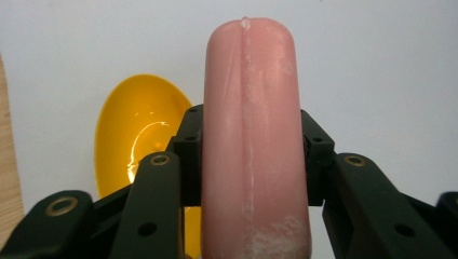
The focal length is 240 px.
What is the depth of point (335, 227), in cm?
7.4
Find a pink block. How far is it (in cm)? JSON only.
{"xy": [255, 204], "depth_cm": 6.8}
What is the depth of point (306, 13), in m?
0.285
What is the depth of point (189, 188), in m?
0.084
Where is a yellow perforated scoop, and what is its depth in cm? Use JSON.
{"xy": [147, 105], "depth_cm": 17.7}
